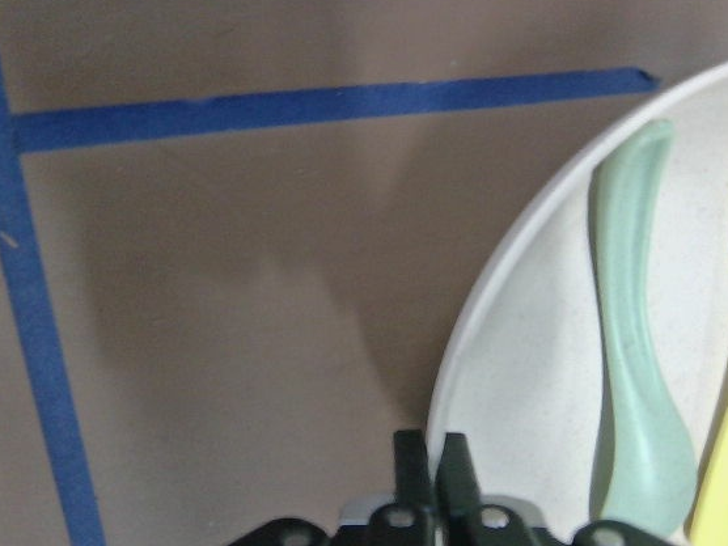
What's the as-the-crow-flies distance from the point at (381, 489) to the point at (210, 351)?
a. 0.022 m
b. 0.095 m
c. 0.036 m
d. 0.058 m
b
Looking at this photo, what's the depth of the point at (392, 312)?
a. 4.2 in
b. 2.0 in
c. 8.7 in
c
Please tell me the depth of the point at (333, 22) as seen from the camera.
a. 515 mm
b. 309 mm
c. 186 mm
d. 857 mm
c
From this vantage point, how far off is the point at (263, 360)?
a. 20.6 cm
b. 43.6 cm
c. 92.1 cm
a
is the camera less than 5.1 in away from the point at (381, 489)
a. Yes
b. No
b
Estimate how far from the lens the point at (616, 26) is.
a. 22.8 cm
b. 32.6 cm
a
